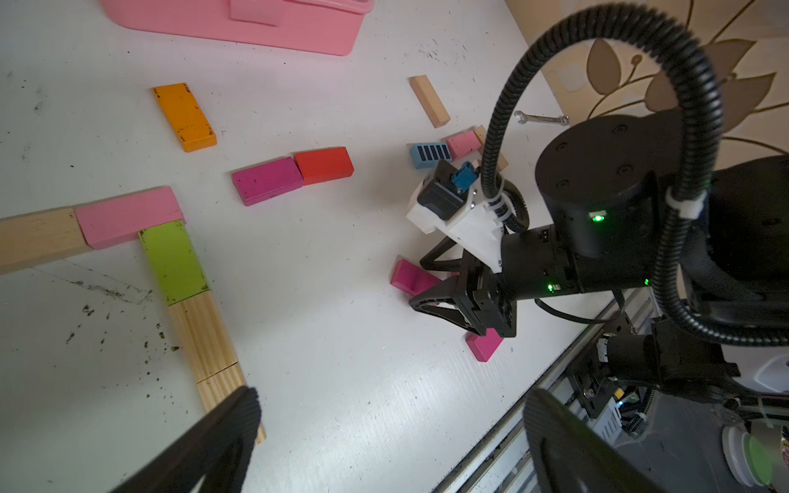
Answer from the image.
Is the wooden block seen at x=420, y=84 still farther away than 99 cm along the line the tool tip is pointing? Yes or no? no
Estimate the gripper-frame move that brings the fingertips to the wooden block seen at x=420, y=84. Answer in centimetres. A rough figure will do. right 4 cm, then up 10 cm, then forward 40 cm
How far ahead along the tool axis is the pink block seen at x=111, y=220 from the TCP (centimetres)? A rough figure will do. 13 cm
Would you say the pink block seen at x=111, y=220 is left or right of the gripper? left
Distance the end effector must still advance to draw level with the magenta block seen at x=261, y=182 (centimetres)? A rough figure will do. 20 cm
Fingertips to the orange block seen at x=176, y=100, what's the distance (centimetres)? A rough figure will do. 31 cm
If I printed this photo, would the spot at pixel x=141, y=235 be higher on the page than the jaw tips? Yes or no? yes
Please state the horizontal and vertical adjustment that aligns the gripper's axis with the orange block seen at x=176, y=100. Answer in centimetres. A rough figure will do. left 20 cm, then up 9 cm
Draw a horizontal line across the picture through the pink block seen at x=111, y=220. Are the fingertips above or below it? below
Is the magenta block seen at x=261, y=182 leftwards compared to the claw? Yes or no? yes
